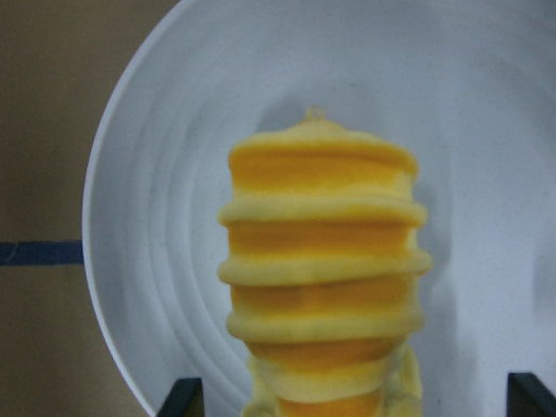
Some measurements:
In the left-right direction, the plate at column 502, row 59 is displaced from the claw by 0.05 metres to the right.
From where the picture was taken, the plate is about 0.16 metres away.
